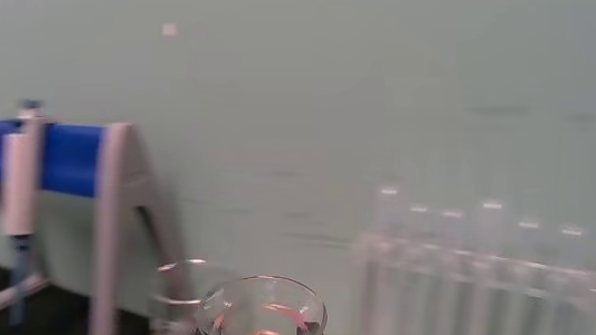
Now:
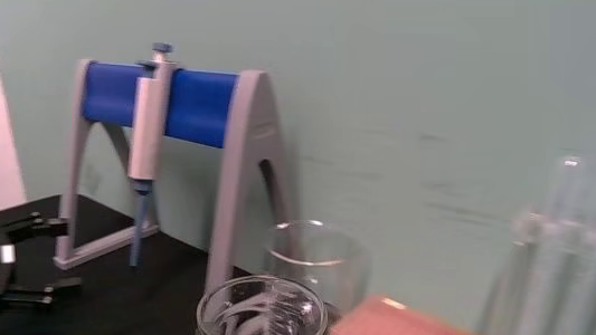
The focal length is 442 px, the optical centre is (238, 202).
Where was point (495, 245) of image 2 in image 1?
[349, 265]
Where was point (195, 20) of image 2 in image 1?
[68, 76]
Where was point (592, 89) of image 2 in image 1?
[398, 129]
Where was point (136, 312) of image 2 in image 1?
out of view
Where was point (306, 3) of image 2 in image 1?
[169, 61]
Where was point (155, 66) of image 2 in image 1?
[22, 122]
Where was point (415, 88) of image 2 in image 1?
[268, 133]
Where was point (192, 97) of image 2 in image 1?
[64, 150]
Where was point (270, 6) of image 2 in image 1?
[137, 62]
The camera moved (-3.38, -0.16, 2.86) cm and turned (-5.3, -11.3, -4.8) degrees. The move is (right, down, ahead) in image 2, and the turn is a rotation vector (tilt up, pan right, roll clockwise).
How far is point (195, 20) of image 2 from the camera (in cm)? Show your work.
Same point in image 1: (68, 76)
Lens distortion: small
Corrected for the turn = (68, 76) rotated by (5.3, 11.3, 4.8) degrees = (171, 28)
Parallax in x = 171 - 195 = -24 px
Pixels from centre = 171 - 238 = -67 px
Depth = (focal length · move right - pixels from centre · move ahead) / parallax = (442 · (-3.38) - (-67) · 2.86) / (-24) = (-1493.96 - (-191.62)) / (-24) = -1302.34 / (-24) = 54.3 cm
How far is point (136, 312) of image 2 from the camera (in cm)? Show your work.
Same point in image 1: out of view, so can't triangulate
Depth by eye ≈ 51.2 cm
